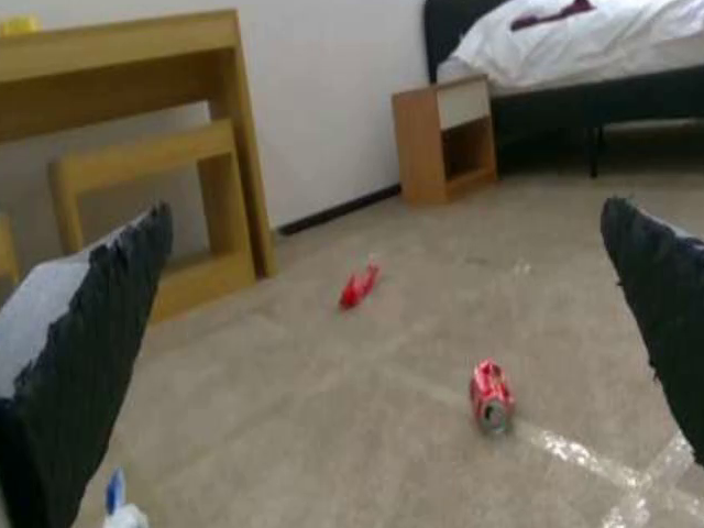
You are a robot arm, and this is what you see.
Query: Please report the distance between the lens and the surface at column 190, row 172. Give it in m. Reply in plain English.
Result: It's roughly 2.37 metres from the lens.
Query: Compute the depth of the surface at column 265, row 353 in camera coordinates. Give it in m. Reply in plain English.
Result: 1.46 metres.
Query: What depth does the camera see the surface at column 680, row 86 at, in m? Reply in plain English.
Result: 2.09 metres or so.
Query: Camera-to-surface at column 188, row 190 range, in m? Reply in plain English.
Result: I'd estimate 2.37 metres.
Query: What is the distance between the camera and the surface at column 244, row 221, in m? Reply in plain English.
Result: It's roughly 2.08 metres from the lens.
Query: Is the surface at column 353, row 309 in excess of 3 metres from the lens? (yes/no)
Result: no
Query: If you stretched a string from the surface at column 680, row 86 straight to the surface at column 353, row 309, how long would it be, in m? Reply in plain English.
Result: roughly 1.51 metres
